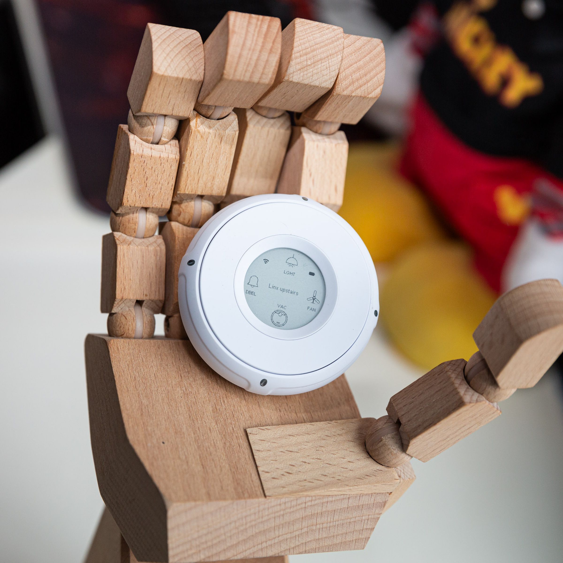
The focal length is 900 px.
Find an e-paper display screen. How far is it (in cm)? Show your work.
Pixel: (284, 288)
Opposite edges: (257, 257), (311, 320)
Span in pixels = sqrt((311 - 257)^2 + (320 - 257)^2) = 83 px
True span: about 2.8 cm
Depth = focal length * true span / span in pixels = 900 * 2.8 / 83 = 30.4 cm
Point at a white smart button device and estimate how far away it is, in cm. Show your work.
Pixel: (278, 293)
Opposite edges: (207, 222), (349, 366)
Span in pixels = sqrt((349 - 207)^2 + (366 - 222)^2) = 202 px
True span: about 6.8 cm
Depth = focal length * true span / span in pixels = 900 * 6.8 / 202 = 30.3 cm
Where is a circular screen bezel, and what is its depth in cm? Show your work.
Pixel: (310, 242)
Opposite edges: (223, 225), (345, 352)
Span in pixels = sqrt((345 - 223)^2 + (352 - 225)^2) = 176 px
True span: about 5.9 cm
Depth = focal length * true span / span in pixels = 900 * 5.9 / 176 = 30.2 cm
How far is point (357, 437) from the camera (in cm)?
30.0
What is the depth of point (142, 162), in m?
0.301
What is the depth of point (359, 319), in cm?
30.4
